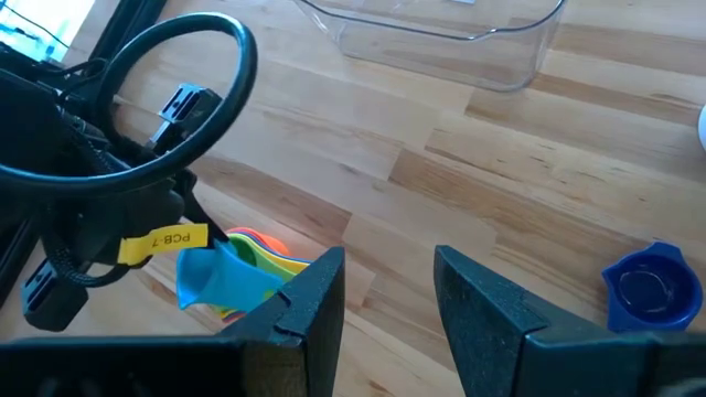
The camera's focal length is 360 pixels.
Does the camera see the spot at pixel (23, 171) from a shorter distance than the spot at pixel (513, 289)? Nope.
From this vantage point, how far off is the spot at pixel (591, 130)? 315 mm.
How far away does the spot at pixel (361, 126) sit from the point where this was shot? 395 mm.
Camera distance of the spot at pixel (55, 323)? 219 mm.
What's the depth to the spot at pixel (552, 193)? 314 mm.
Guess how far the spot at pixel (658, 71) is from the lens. 307 mm.
